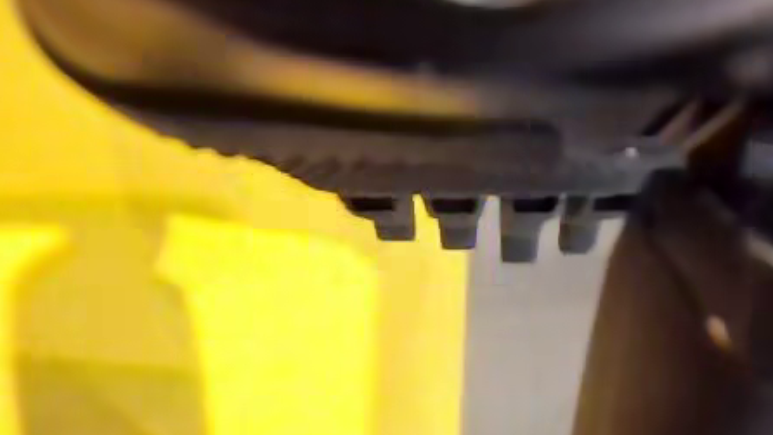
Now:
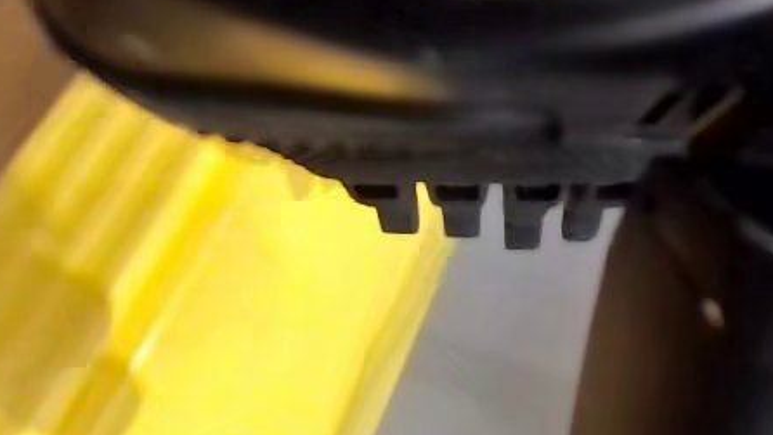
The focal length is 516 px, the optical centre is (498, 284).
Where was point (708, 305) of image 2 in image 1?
on the gripper
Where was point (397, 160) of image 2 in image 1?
on the gripper
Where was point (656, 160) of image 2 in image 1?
on the gripper
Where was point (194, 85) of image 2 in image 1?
on the gripper
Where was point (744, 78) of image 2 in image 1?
on the gripper
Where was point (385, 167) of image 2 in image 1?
on the gripper
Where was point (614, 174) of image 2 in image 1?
on the gripper
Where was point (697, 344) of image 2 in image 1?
on the gripper
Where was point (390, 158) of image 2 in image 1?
on the gripper
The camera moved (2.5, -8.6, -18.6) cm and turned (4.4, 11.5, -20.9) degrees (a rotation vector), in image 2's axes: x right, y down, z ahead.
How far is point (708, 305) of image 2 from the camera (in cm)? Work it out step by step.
Same point in image 1: it moves with the camera, so can't triangulate
Depth by eye ~ 5.2 cm
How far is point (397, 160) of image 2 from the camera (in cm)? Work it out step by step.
Same point in image 1: it moves with the camera, so can't triangulate
Depth by eye ~ 6.8 cm
